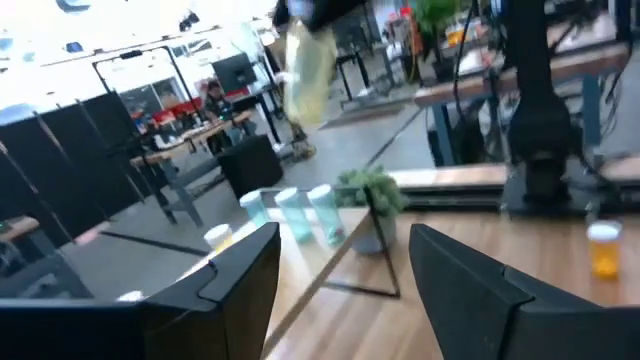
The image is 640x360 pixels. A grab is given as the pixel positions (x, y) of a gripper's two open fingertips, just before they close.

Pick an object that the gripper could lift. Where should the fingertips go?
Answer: [[573, 249], [639, 255]]

